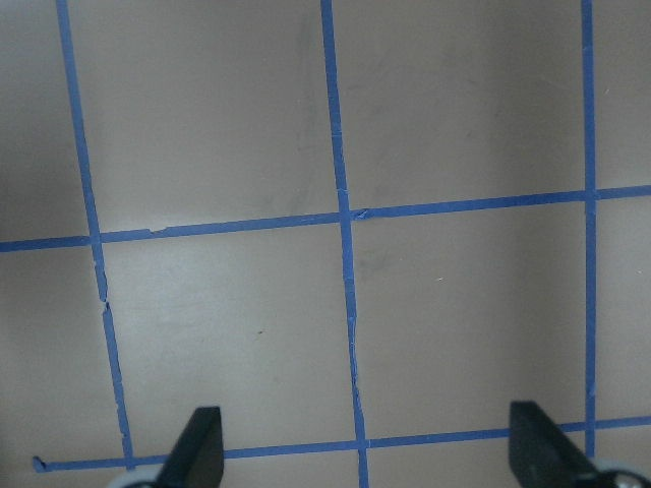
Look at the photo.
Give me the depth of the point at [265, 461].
It's 491 millimetres away.

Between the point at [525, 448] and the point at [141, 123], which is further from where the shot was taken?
The point at [141, 123] is further away.

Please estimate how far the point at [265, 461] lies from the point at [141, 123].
They're about 361 millimetres apart.

